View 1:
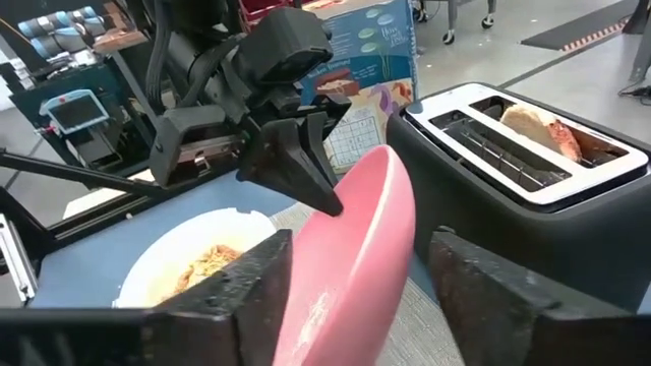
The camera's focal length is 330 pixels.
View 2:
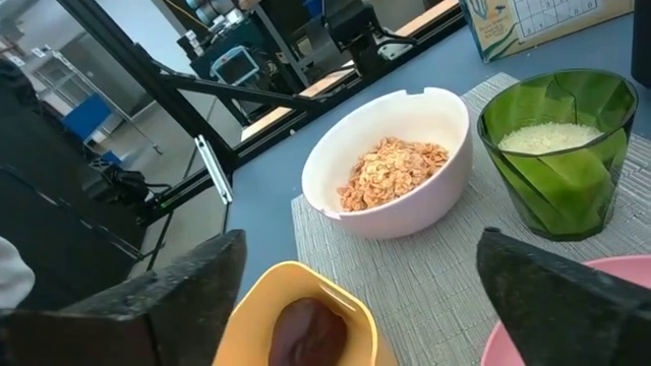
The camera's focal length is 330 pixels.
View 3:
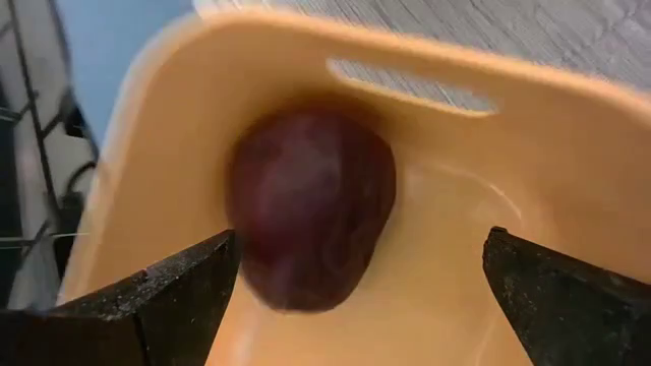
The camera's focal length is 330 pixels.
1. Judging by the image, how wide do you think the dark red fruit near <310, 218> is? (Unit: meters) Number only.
0.065
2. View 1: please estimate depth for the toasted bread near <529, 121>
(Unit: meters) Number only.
0.267
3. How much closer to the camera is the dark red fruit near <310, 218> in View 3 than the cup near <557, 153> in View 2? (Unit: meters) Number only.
0.083
